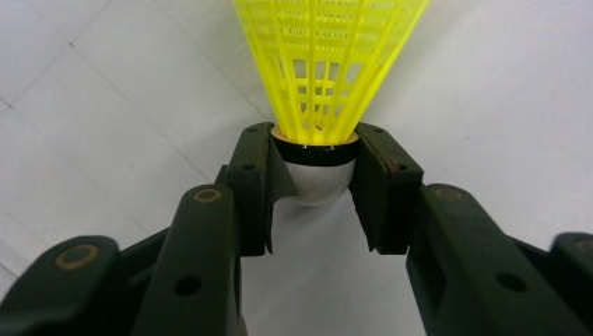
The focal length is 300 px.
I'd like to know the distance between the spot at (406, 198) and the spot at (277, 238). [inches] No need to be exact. ~2 inches
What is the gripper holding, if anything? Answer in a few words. A yellow shuttlecock.
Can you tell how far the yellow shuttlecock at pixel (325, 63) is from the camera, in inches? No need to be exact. ~3 inches
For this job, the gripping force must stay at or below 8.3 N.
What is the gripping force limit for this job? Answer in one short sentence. The gripping force limit is 8.3 N.
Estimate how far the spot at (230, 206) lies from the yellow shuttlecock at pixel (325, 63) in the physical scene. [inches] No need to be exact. ~2 inches
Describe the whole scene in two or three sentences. A dark two-jaw gripper is closed around the rounded end of a yellow shuttlecock, with the open skirt pointing toward the top of the photo. Behind it is a pale, whitish surface with some thin lines on the left side.
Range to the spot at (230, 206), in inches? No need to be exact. ~3 inches
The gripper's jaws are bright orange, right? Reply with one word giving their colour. Black.
